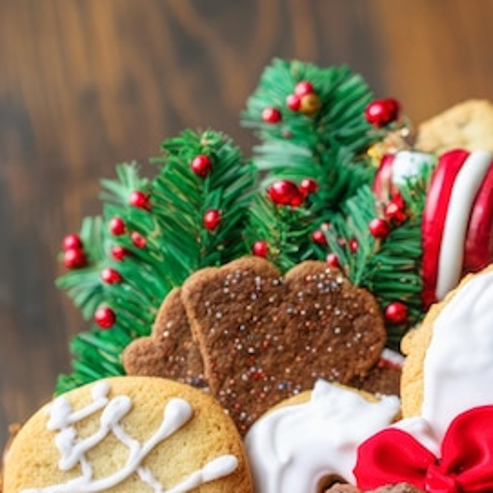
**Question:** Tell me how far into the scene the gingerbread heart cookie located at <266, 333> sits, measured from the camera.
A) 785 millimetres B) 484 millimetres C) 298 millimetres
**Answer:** A

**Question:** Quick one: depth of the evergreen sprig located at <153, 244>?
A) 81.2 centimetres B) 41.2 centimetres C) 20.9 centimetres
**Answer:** A

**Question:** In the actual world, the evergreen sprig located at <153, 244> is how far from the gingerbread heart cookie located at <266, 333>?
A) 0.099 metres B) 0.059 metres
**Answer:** B

